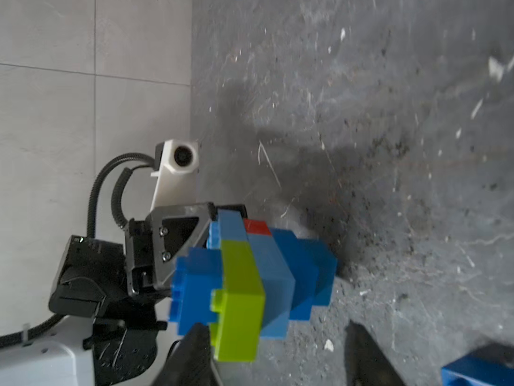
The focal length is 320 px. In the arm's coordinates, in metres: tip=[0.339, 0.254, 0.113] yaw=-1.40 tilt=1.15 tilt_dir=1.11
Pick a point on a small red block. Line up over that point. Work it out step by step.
Small red block: pixel (261, 228)
Spot straight below the gripper: (472, 291)
Error right in the image ~ -0.112 m
Error up in the image ~ 0.018 m
Image right, in the arm's axes = (cos(yaw), sin(yaw)) = (cos(-1.40), sin(-1.40)) = (0.170, -0.985)
Image up, in the arm's axes = (-sin(yaw), cos(yaw)) = (0.985, 0.170)
Move = error right * image right + error up * image up = -0.112 * (0.170, -0.985) + 0.018 * (0.985, 0.170) = (-0.001, 0.113) m
Target = tip + move = (0.339, 0.254) + (-0.001, 0.113) = (0.338, 0.367) m
Length of the move = sqrt((-0.001)**2 + 0.113**2) = 0.113 m
Lined up before moving (within 0.02 m)? 0.113 >= 0.02, so no
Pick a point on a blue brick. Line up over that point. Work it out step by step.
Blue brick: pixel (274, 269)
Spot straight below the gripper: (472, 291)
Error right in the image ~ -0.062 m
Error up in the image ~ 0.004 m
Image right, in the arm's axes = (cos(yaw), sin(yaw)) = (cos(-1.40), sin(-1.40)) = (0.170, -0.985)
Image up, in the arm's axes = (-sin(yaw), cos(yaw)) = (0.985, 0.170)
Move = error right * image right + error up * image up = -0.062 * (0.170, -0.985) + 0.004 * (0.985, 0.170) = (-0.007, 0.062) m
Target = tip + move = (0.339, 0.254) + (-0.007, 0.062) = (0.332, 0.316) m
Length of the move = sqrt((-0.007)**2 + 0.062**2) = 0.062 m
Lined up before moving (within 0.02 m)? 0.062 >= 0.02, so no
